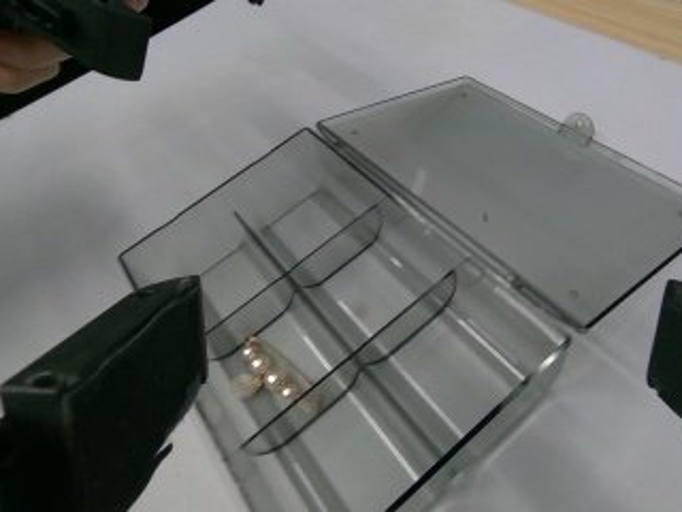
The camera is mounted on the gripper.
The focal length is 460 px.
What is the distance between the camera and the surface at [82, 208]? Around 0.357 metres.
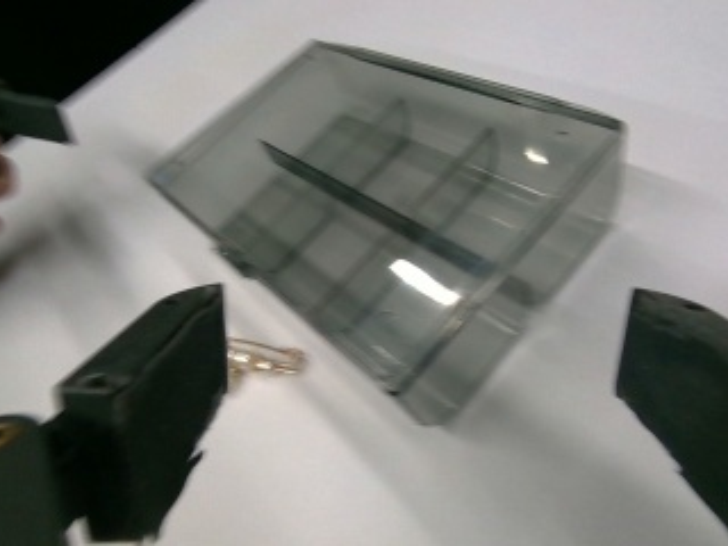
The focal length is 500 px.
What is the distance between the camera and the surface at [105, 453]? Around 0.062 metres.
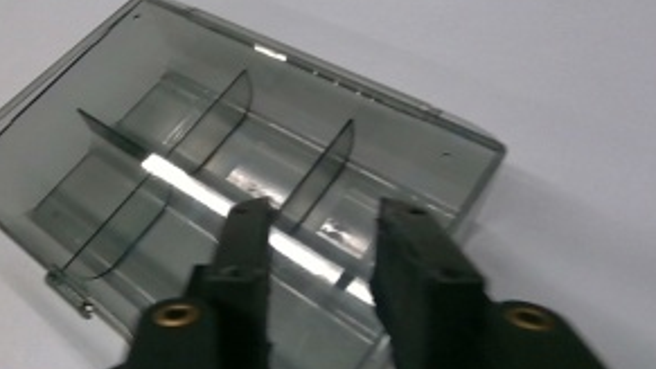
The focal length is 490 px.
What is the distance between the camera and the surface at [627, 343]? Around 0.180 metres.
